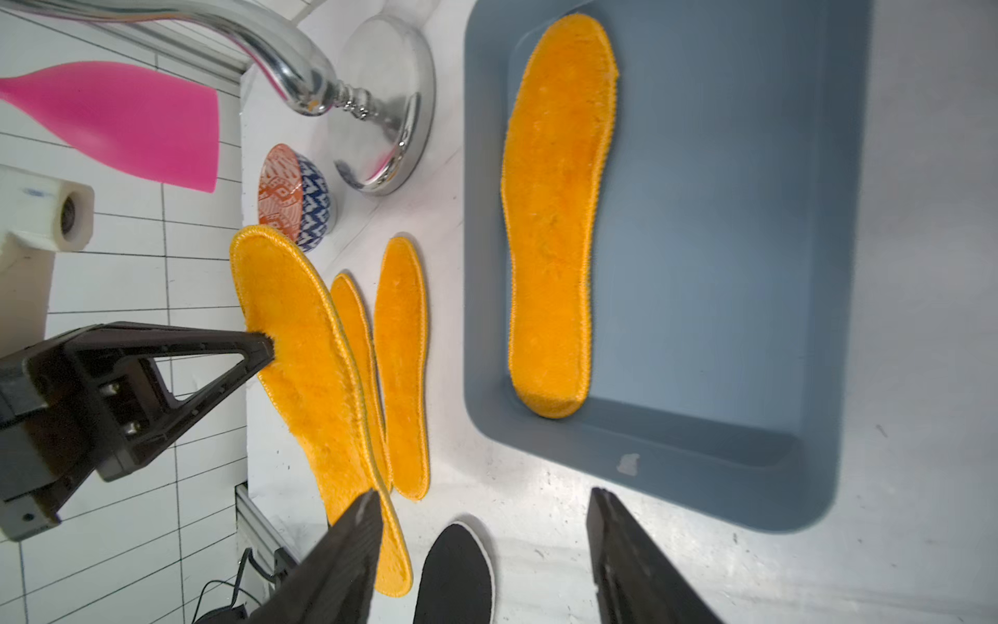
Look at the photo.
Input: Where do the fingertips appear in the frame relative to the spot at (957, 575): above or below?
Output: Above
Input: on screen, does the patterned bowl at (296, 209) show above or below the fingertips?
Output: Above
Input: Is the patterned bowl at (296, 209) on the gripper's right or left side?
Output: Left
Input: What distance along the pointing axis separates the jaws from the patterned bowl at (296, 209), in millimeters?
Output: 304 mm
